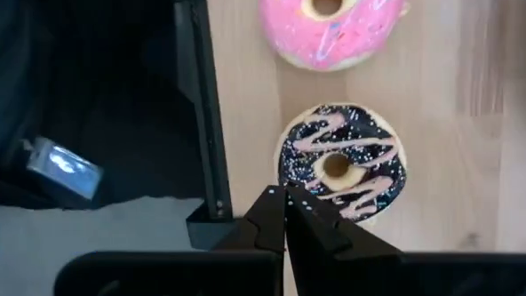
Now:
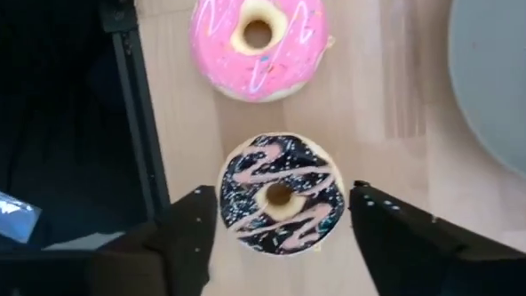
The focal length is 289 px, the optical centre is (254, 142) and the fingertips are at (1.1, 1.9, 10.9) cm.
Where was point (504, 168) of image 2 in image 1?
out of view
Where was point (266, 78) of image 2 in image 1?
[334, 46]
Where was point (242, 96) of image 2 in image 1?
[307, 64]
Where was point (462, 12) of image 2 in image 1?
out of view
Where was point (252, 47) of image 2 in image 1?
[319, 13]
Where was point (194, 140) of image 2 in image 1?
[254, 106]
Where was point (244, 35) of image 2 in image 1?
[313, 0]
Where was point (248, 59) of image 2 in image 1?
[317, 25]
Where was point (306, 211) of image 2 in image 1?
[364, 183]
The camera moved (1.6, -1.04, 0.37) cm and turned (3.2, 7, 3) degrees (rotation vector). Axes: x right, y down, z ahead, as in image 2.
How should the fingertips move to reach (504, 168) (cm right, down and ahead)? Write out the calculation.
Same point in image 1: out of view, so can't triangulate
Depth by eye ≈ 19.1 cm
Right of the camera ≈ 16.7 cm
Down from the camera ≈ 1.7 cm
Offset = (right, down, depth) - fingertips = (16.7, 1.7, 19.1) - (1.1, 1.9, 10.9) = (15.6, -0.2, 8.2) cm
Between the fingers? no
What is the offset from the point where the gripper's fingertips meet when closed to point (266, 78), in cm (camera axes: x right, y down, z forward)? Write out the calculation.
Same point in image 1: (334, 46)
Lens distortion: small
With the camera's turn undone = (334, 46) rotated by (-3.2, -7, -3) degrees = (292, 63)
Shift in x = 292 - 266 = 26 px
Pixels from centre = 292 - 254 = 38 px
Depth = (focal length · move right - pixels from centre · move ahead) / shift = (289 · 1.6 - 38 · 0.37) / 26 = (462.4 - 14.06) / 26 = 448.34 / 26 = 17.2 cm
Right of the camera = (x - centre x) · depth / focal length = (266 - 254) · 17.2 / 289 = 0.7 cm
Down from the camera = (y - centre y) · depth / focal length = (78 - 142) · 17.2 / 289 = -3.8 cm
Offset = (right, down, depth) - fingertips = (0.7, -3.8, 17.2) - (1.1, 1.9, 10.9) = (-0.4, -5.7, 6.3) cm
Between the fingers? no
